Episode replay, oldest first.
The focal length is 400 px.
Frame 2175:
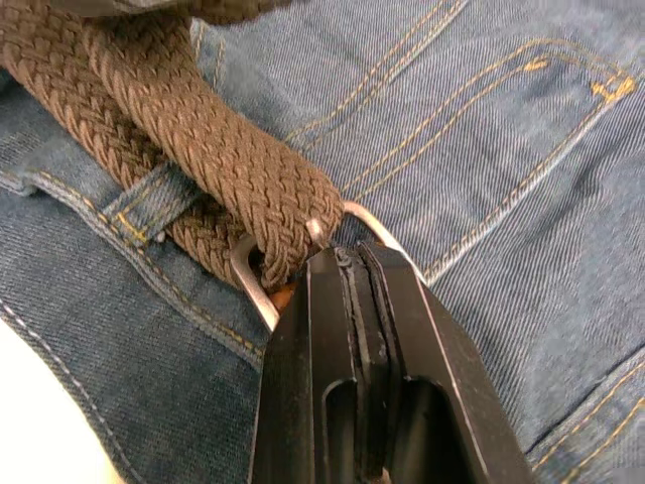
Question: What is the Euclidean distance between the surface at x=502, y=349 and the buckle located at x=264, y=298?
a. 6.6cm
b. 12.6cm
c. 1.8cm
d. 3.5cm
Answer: a. 6.6cm

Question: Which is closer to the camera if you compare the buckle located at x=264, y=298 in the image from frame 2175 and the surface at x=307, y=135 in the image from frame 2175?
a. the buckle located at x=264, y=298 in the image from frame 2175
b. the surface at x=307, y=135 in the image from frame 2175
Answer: a. the buckle located at x=264, y=298 in the image from frame 2175

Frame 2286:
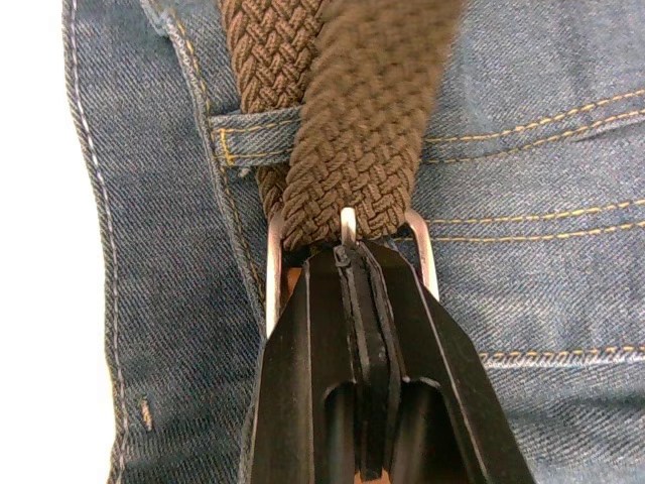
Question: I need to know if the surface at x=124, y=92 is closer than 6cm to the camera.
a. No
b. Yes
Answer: a. No

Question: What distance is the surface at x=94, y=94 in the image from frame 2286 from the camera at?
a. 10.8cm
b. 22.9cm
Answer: a. 10.8cm

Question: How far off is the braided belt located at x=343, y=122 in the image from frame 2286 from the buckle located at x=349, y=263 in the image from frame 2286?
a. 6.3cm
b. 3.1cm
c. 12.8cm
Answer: b. 3.1cm

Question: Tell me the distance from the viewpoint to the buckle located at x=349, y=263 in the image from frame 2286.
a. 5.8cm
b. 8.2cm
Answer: b. 8.2cm

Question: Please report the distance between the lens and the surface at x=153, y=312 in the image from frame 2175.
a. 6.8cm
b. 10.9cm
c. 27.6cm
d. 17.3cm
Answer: b. 10.9cm

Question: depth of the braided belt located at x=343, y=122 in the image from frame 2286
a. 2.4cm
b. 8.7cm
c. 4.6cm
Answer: b. 8.7cm

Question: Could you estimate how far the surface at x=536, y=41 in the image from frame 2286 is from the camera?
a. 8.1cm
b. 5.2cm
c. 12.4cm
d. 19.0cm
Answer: c. 12.4cm

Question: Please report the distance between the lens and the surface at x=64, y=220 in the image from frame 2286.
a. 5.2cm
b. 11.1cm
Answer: b. 11.1cm

